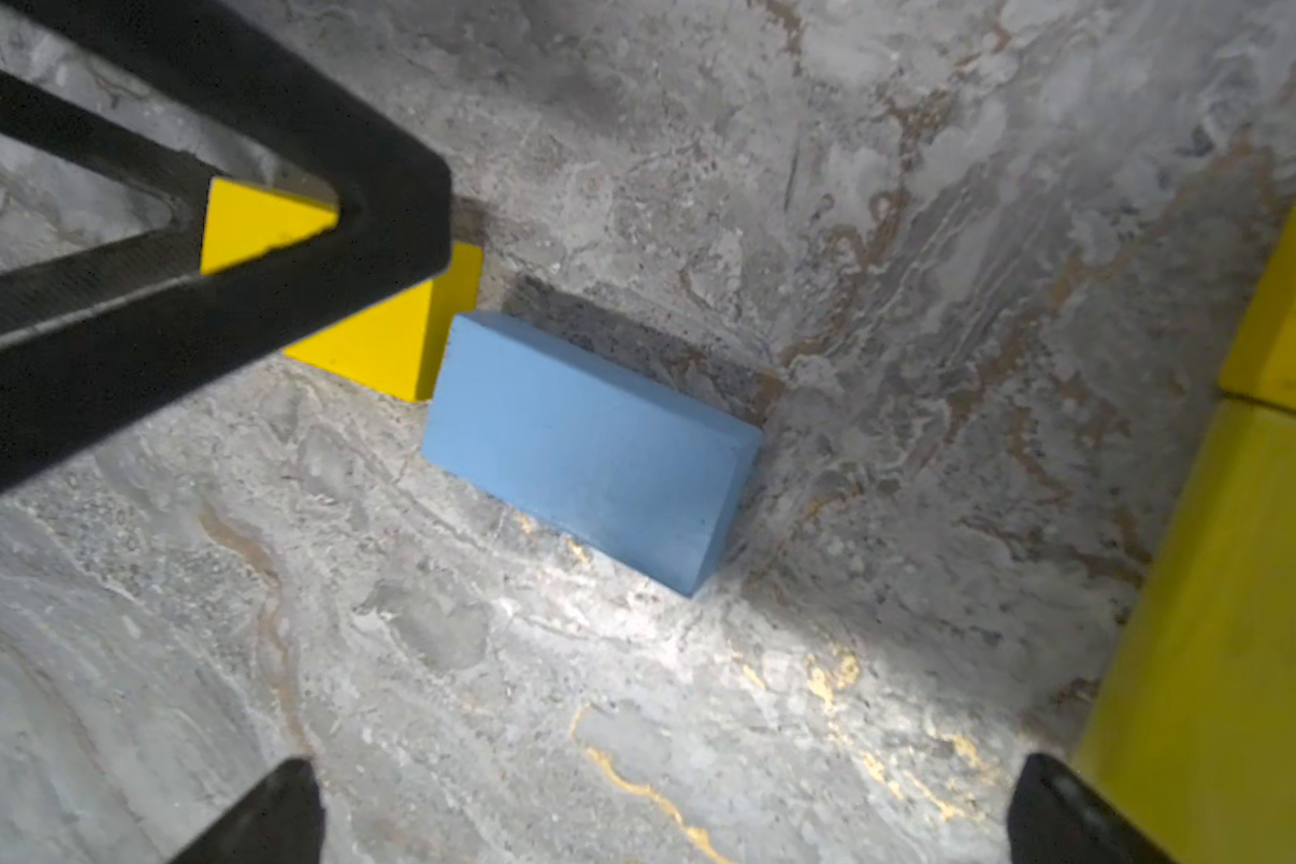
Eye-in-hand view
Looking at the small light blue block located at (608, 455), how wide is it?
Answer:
0.029 metres
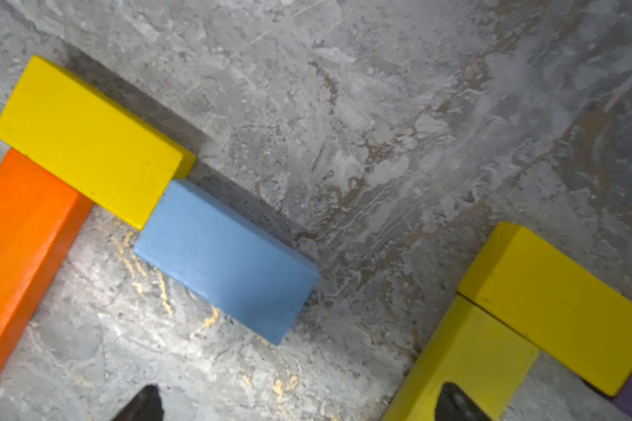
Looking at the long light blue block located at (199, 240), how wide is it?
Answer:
0.029 metres
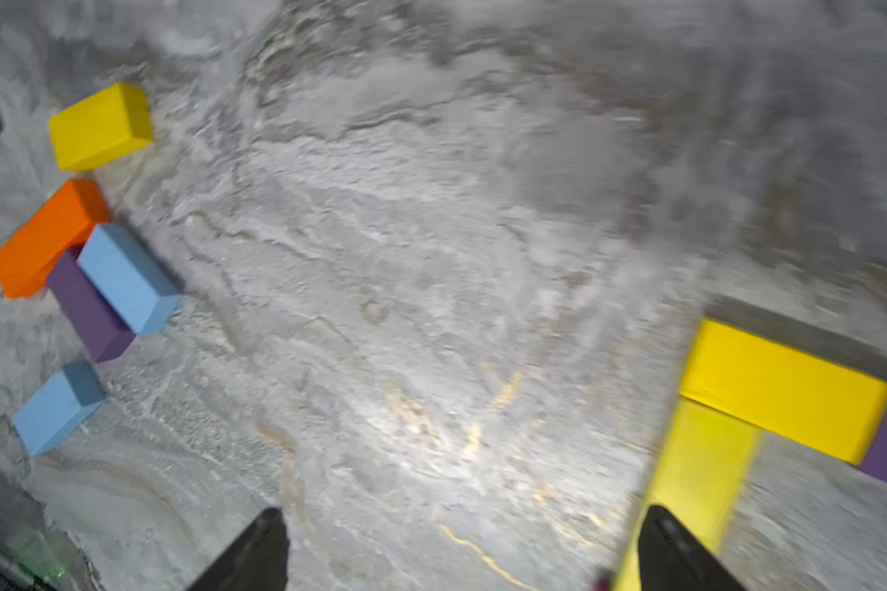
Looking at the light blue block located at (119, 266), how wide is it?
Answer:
0.034 metres
